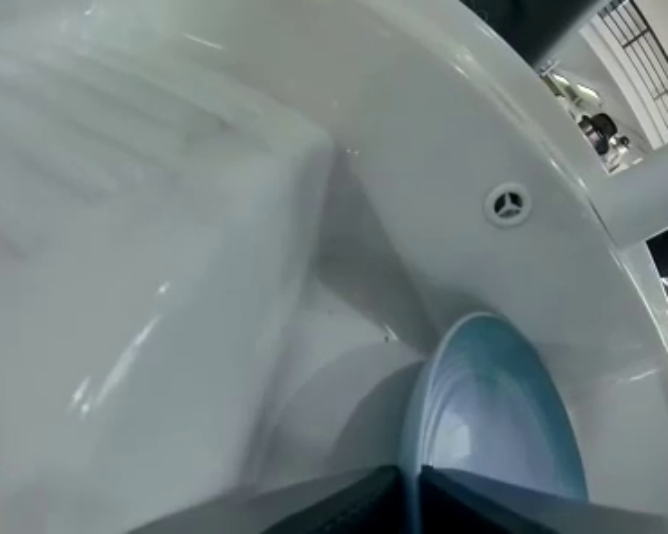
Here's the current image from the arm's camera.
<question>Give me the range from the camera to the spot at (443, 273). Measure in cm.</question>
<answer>16.8 cm</answer>
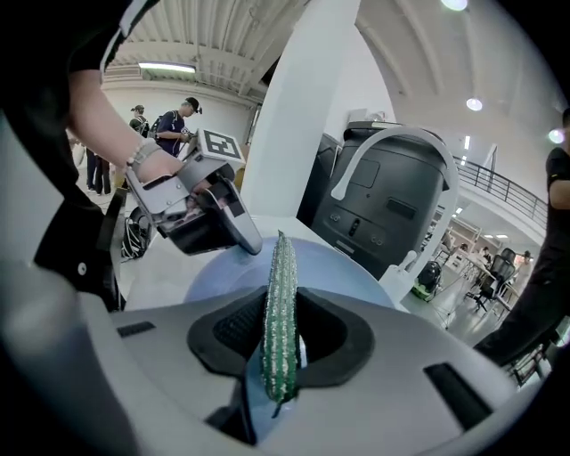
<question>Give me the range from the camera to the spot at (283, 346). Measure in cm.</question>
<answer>6.0 cm</answer>
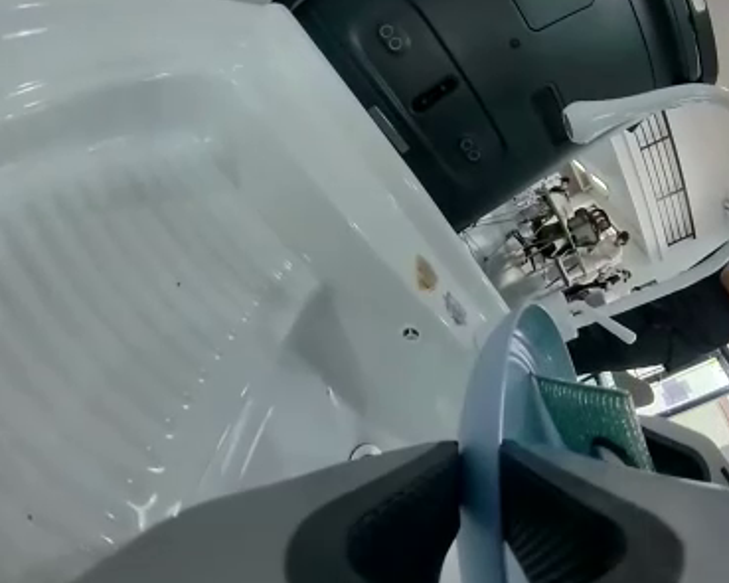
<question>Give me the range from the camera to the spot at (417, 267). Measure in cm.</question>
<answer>30.4 cm</answer>
